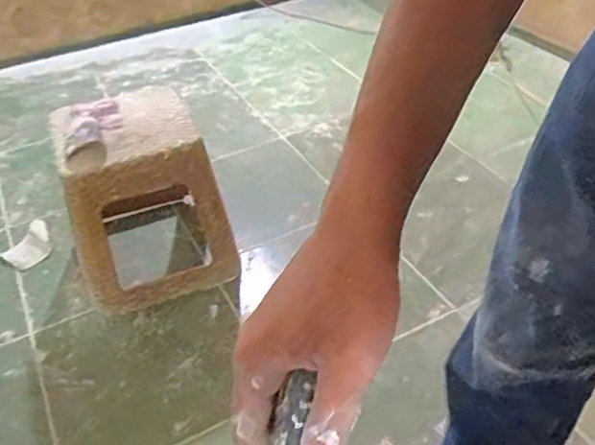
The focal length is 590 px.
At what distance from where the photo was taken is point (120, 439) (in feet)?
3.506

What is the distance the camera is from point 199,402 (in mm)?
1115

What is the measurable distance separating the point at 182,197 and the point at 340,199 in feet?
4.542

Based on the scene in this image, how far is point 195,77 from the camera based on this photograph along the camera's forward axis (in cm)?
223.2

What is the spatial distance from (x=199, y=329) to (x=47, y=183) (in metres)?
0.834

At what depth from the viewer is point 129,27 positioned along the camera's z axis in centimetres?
259.5

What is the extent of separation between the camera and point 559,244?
0.463 m

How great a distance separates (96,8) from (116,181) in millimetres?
1611

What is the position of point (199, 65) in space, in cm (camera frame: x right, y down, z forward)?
(-38.9, -62.1, 231.6)

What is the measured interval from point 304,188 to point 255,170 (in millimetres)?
184

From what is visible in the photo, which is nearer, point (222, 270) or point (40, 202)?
point (222, 270)

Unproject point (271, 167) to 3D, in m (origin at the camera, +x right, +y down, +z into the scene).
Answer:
(-0.079, -0.165, 1.752)

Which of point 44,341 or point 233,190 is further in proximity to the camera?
point 233,190

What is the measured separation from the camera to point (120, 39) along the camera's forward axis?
2.617 m

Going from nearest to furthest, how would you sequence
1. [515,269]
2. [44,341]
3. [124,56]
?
1. [515,269]
2. [44,341]
3. [124,56]

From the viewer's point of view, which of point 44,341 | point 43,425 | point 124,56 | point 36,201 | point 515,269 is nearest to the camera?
point 515,269

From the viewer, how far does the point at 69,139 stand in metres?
1.171

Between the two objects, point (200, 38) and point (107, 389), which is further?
point (200, 38)

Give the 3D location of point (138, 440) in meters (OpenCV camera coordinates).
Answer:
(-0.289, 0.397, 1.064)

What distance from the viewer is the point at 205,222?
4.220 ft

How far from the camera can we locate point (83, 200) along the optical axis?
1.130 metres

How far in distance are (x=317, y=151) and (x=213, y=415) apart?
90.1 centimetres

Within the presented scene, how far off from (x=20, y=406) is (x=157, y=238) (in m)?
0.537
